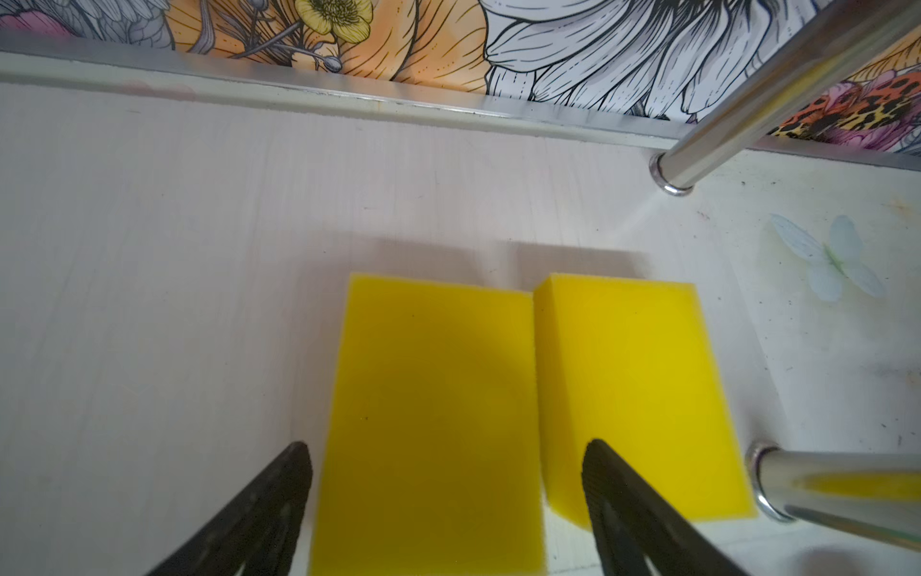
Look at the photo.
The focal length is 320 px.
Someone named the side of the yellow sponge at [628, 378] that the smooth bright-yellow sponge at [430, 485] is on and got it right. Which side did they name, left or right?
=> left
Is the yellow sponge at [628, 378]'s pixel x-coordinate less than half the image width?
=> no
